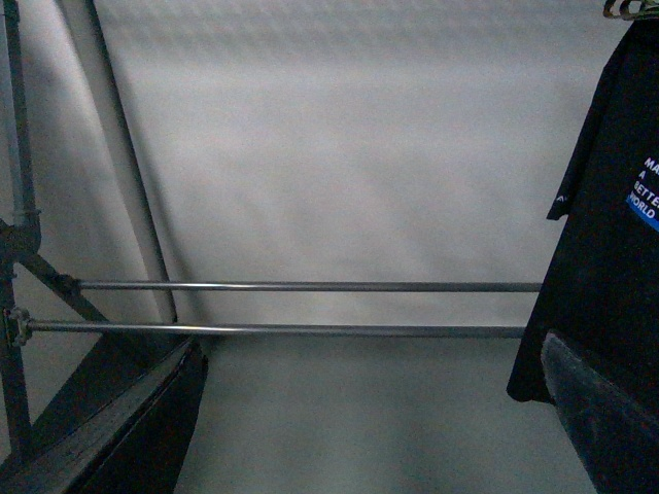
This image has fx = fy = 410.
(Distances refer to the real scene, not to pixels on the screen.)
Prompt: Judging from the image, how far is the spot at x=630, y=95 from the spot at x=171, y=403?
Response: 74.2 cm.

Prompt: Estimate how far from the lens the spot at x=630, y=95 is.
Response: 59.3 cm.

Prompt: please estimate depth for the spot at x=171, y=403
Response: 8.1 cm.

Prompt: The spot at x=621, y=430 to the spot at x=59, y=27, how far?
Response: 133.9 cm.

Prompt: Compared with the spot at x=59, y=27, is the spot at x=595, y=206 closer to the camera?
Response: Yep.

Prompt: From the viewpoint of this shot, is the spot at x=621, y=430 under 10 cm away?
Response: Yep.

